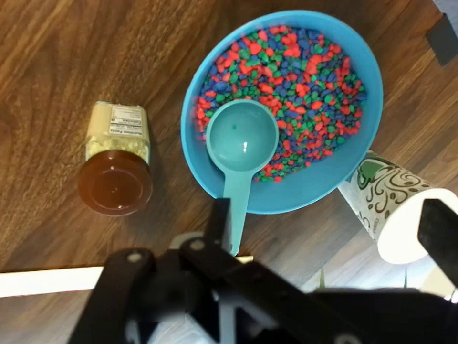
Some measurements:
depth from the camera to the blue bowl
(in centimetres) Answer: Approx. 34.2 centimeters
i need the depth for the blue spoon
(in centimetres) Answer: Approx. 31.5 centimeters
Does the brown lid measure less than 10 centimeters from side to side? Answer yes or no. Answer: Yes
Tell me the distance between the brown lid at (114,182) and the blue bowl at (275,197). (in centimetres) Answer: Approx. 16.1 centimeters
